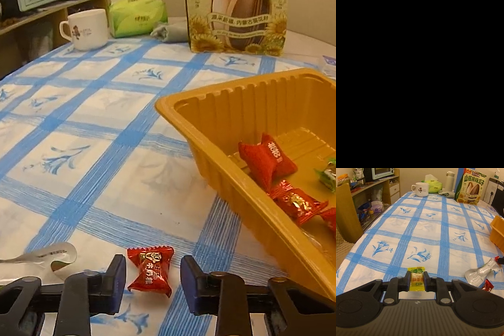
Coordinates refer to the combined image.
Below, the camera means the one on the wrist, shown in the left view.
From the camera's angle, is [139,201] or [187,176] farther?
[187,176]

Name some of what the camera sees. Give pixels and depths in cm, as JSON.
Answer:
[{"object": "orange tray", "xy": [228, 175], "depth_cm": 15.8}, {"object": "red candy", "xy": [151, 271], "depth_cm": 16.6}]

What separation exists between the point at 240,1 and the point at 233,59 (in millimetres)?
115

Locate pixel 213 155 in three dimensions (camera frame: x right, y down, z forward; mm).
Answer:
(28, -8, 170)

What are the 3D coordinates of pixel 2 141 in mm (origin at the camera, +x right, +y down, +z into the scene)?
(-211, -39, 315)

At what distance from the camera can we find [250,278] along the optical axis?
0.577ft

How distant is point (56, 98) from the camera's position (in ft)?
1.282

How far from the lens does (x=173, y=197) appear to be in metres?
0.235

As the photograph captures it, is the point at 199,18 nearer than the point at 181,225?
No

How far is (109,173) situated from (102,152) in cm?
3.5

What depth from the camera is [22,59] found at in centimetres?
128.2

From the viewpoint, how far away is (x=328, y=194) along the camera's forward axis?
0.758ft

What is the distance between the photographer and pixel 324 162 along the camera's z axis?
0.265 meters

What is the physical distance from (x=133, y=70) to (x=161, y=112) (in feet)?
0.882

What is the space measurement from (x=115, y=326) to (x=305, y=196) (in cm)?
16.9

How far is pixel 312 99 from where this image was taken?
290 millimetres

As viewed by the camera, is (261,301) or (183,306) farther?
(183,306)

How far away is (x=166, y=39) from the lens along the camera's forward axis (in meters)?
0.545
